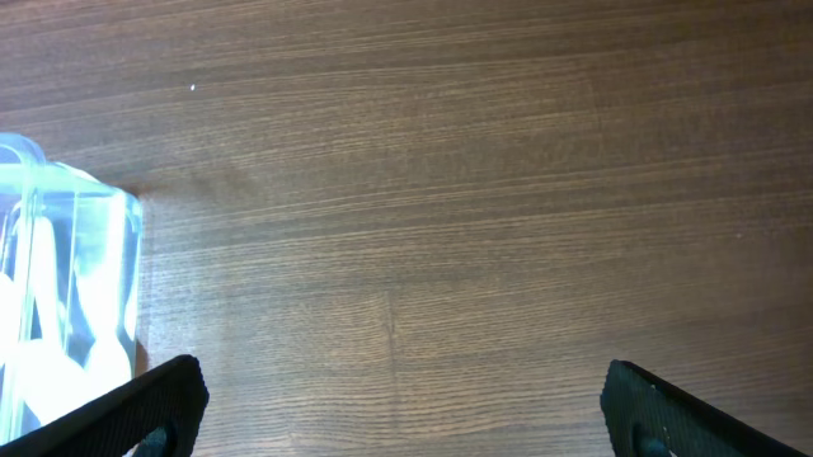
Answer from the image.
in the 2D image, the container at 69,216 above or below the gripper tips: above
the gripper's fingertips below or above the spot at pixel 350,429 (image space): above
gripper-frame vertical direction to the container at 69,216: down
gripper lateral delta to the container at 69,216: 25.4cm to the left
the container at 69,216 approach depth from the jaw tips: 21.0cm
